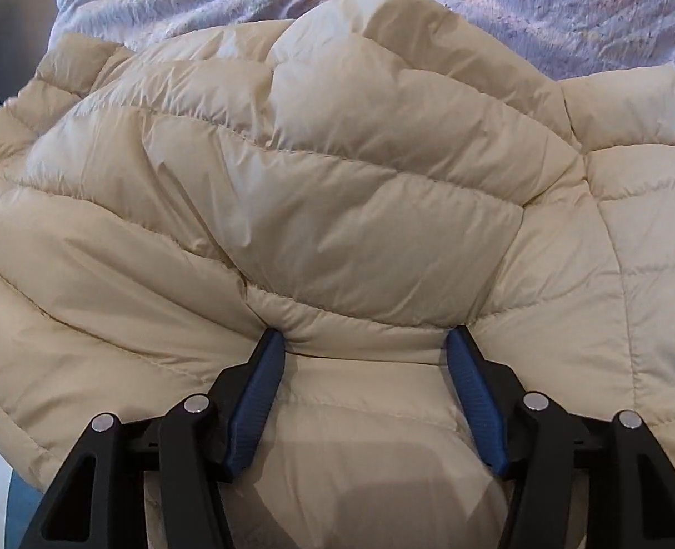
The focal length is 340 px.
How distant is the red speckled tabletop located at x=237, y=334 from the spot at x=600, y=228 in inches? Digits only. No red speckled tabletop visible
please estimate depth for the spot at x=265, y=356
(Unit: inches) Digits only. 3.7
